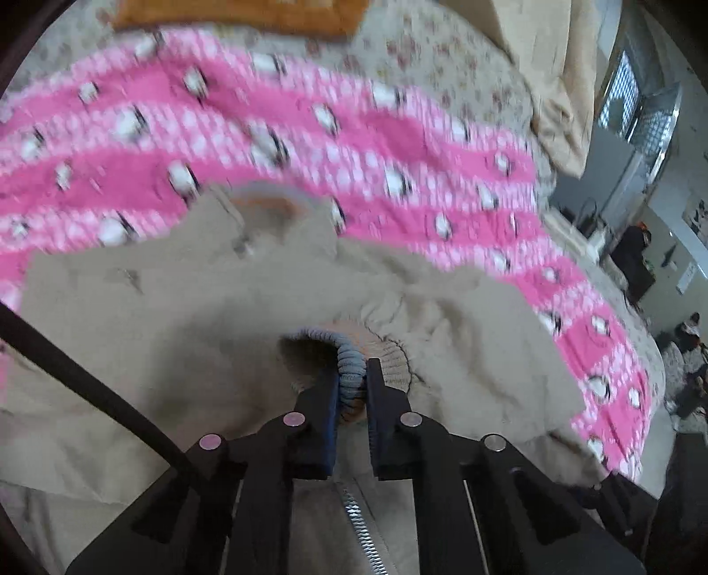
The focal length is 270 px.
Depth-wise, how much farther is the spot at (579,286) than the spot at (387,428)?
It's 11.3 inches deeper.
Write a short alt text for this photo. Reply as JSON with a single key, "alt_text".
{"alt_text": "A black robotic gripper pinching a beige garment laid out over a pink penguin-print cloth"}
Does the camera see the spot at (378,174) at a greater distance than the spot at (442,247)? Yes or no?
no
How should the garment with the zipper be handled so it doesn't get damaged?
Grip the soft fabric gently and keep the jaws clear of the zipper so it doesn't snag.
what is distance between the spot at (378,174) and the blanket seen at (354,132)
Around 2.7 inches.
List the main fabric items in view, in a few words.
Beige garment, pink penguin-print cloth, floral fabric, cream cloth
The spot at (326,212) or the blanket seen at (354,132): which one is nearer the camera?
The spot at (326,212) is the nearer one.
